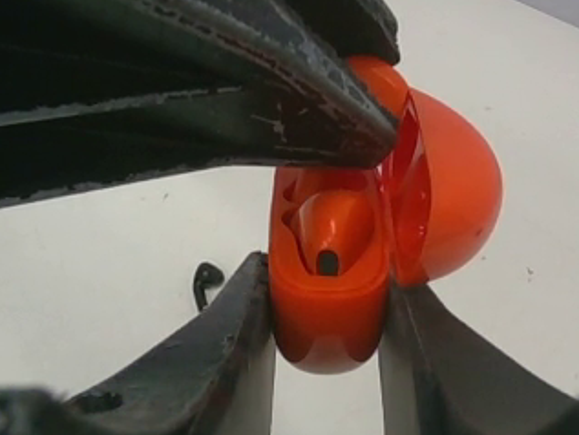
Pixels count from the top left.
(1) How far from the camera would you say the spot at pixel (64, 360) is? Answer in a sentence.
Solution: Seen from the camera, the spot at pixel (64, 360) lies at a depth of 14.9 inches.
(2) Quick one: depth of the spot at pixel (55, 275)? Answer in a sentence.
Solution: The distance between the lens and the spot at pixel (55, 275) is 16.7 inches.
(3) Is it the spot at pixel (229, 260) or the spot at pixel (576, 159) that's farther from the camera? Answer in a sentence.
Solution: Of the spot at pixel (229, 260) and the spot at pixel (576, 159), the one sitting further away is the spot at pixel (576, 159).
(4) Tell me whether the spot at pixel (380, 170) is closer to the camera than the spot at pixel (574, 382).
Solution: yes
(5) Is the spot at pixel (220, 103) out past 6 inches from the camera?
Solution: no
